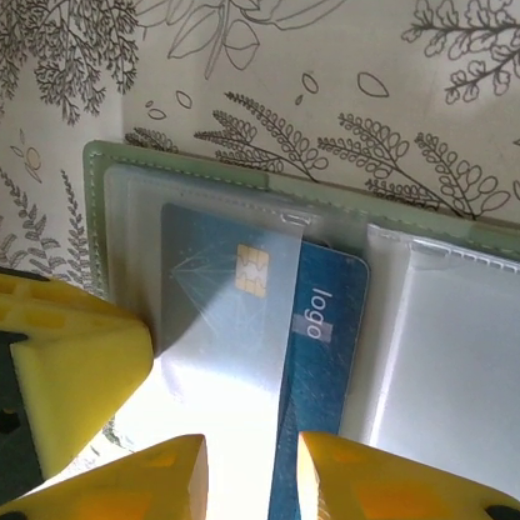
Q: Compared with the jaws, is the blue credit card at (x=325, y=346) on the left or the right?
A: right
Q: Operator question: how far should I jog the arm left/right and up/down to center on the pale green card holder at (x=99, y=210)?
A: left: 4.2 centimetres; up: 2.9 centimetres
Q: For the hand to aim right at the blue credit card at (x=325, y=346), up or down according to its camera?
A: up
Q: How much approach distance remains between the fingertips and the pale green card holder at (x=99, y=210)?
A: 6.3 centimetres
